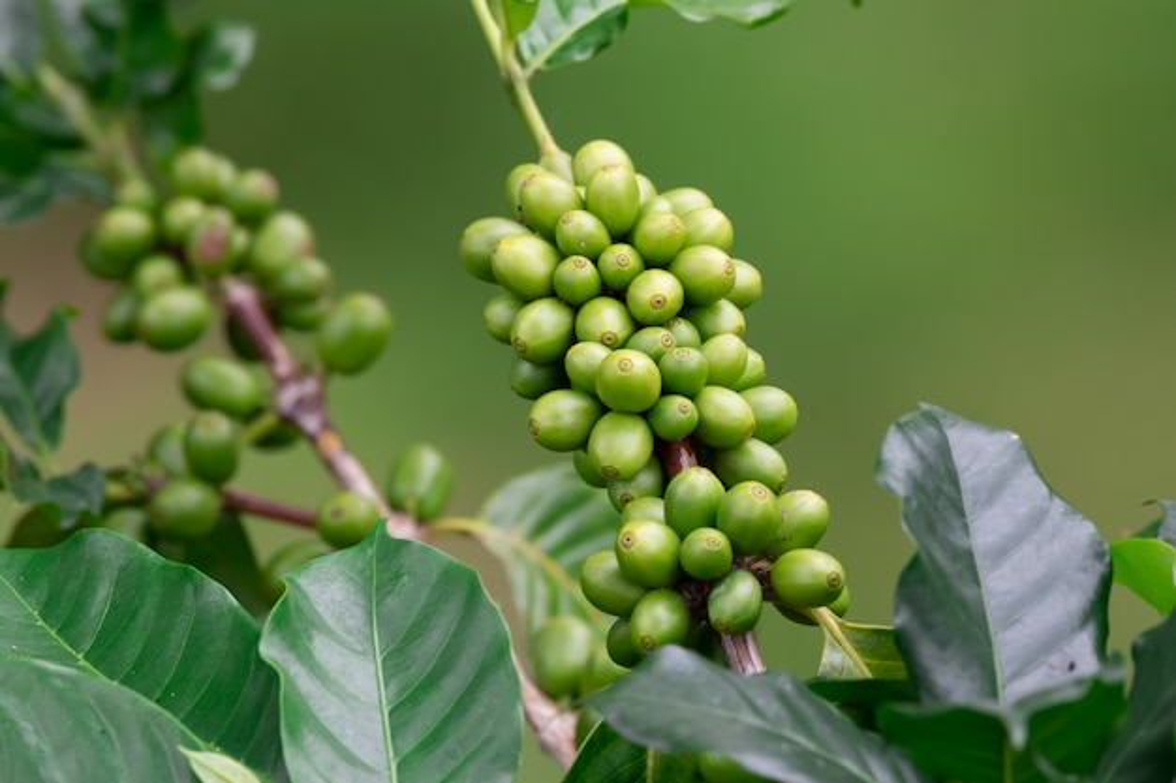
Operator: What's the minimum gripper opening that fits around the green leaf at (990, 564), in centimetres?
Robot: 4.0 centimetres
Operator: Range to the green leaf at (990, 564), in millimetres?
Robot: 418 millimetres
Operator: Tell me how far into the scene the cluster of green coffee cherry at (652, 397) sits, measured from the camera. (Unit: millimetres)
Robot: 441 millimetres
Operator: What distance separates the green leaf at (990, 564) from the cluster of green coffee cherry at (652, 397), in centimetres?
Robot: 7.5 centimetres
